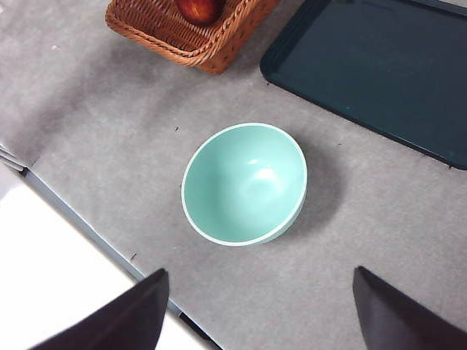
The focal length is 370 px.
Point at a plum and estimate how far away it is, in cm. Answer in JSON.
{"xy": [198, 6], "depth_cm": 46.6}
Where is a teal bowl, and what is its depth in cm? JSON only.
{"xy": [245, 183], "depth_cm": 38.7}
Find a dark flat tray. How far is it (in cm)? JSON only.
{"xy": [402, 68], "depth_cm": 38.8}
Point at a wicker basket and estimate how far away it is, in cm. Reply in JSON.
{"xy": [167, 31], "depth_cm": 50.9}
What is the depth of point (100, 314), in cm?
9.1
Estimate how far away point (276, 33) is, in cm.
46.2
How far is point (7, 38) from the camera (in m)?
0.642
